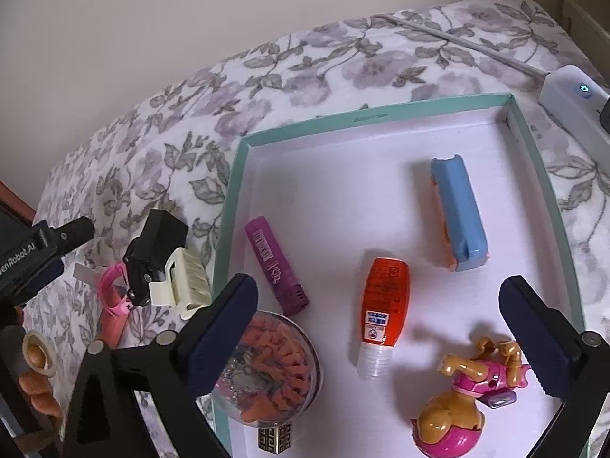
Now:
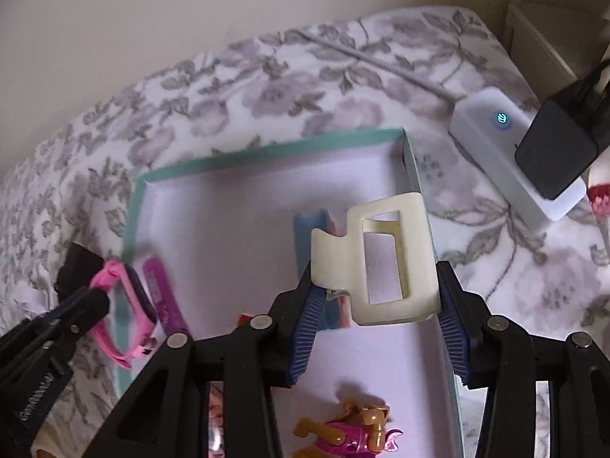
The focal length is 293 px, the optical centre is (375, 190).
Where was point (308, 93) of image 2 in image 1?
[410, 67]
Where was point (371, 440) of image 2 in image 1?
[510, 373]
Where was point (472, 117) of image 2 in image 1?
[560, 87]
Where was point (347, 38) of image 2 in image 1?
[432, 23]
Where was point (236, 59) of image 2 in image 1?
[326, 40]
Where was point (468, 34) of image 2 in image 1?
[537, 22]
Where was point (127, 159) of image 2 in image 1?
[214, 131]
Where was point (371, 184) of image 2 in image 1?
[482, 144]
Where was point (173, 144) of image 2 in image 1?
[269, 114]
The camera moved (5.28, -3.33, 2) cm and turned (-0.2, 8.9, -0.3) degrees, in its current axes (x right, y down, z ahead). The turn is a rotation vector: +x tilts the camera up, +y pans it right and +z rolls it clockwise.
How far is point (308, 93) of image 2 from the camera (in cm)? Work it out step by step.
Same point in image 1: (410, 67)
Lens distortion: too large to triangulate
Estimated depth ~ 25.6 cm
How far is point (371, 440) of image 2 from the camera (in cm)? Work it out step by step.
Same point in image 1: (510, 373)
Lens distortion: too large to triangulate
Estimated depth ~ 11.1 cm
